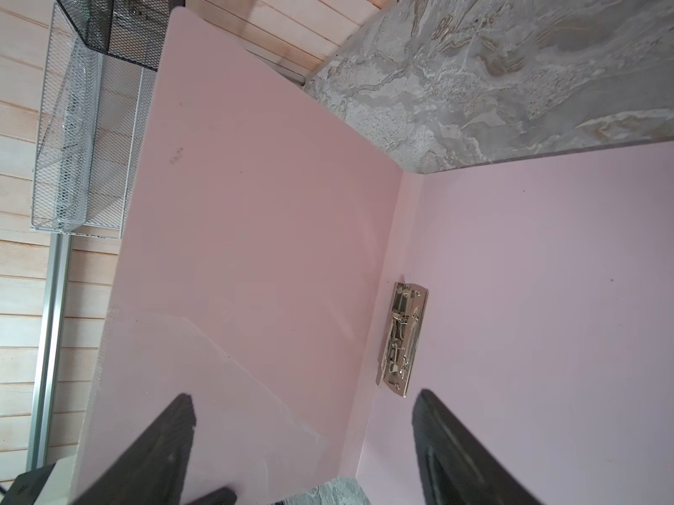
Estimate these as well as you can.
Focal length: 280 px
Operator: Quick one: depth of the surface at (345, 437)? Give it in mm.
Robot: 296mm
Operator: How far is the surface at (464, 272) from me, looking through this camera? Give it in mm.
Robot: 249mm
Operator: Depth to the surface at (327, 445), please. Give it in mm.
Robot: 277mm
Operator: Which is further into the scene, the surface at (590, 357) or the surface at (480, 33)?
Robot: the surface at (480, 33)
